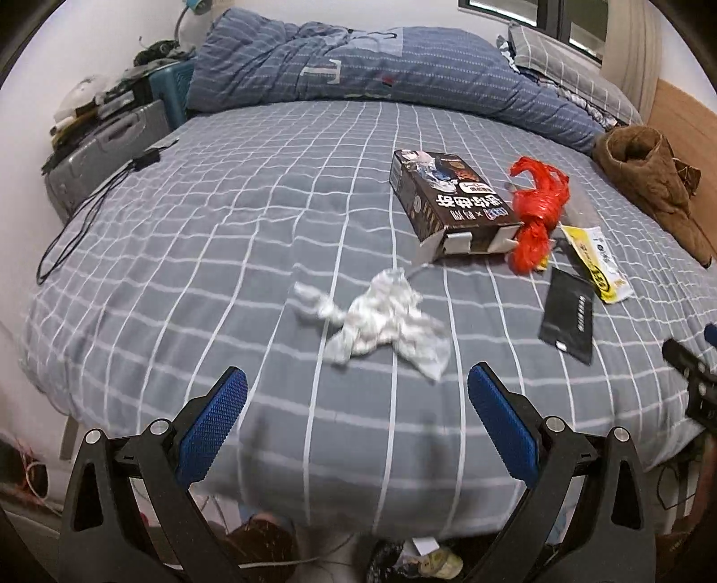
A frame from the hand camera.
[INFO] the crumpled white tissue wad near x=381, y=314 depth estimate: 17.8cm
[INFO] the grey checked bed near x=224, y=233 observed depth: 26.3cm
[INFO] the spot at pixel x=335, y=70 distance from lens: 63.2cm
